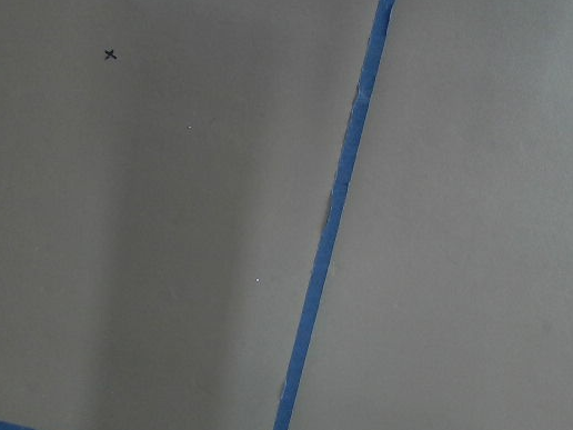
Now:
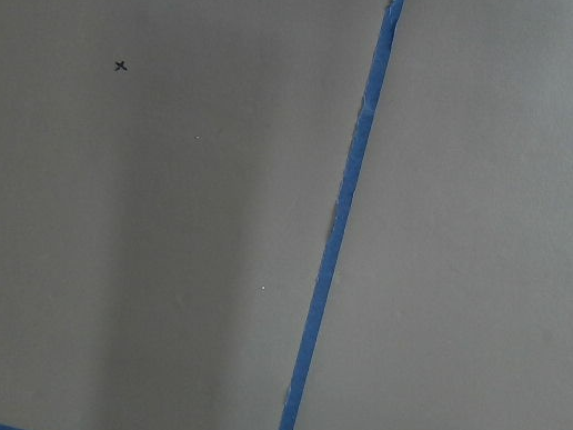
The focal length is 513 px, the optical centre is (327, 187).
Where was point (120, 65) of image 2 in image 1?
[109, 53]
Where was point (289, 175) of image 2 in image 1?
[283, 164]
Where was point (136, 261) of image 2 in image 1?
[128, 254]
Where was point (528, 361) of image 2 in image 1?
[527, 353]
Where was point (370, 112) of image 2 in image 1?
[365, 100]
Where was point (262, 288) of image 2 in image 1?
[257, 280]
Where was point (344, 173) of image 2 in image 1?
[339, 163]
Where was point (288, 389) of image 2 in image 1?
[283, 382]
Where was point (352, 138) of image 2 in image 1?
[347, 126]
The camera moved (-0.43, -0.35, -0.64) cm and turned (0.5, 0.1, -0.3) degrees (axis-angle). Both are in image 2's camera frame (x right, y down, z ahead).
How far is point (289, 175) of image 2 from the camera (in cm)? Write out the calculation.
Match in image 1: (283, 164)
Lens distortion: small
Without the rotation = (283, 164) rotated by (-0.5, -0.1, 0.3) degrees = (282, 168)
Shift in x = 282 - 289 = -7 px, too small to triangulate
Depth by eye ~ 34.7 cm
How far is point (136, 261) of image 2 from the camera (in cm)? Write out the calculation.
Match in image 1: (128, 254)
Lens distortion: small
Without the rotation = (128, 254) rotated by (-0.5, -0.1, 0.3) degrees = (126, 258)
Shift in x = 126 - 136 = -10 px
Pixels from centre = 126 - 327 = -201 px
Depth = (focal length * move right - pixels from centre * move ahead) / shift = (513 * (-0.43) - (-201) * (-0.64)) / (-10) = (-220.59 - 128.64) / (-10) = -349.23 / (-10) = 34.9 cm
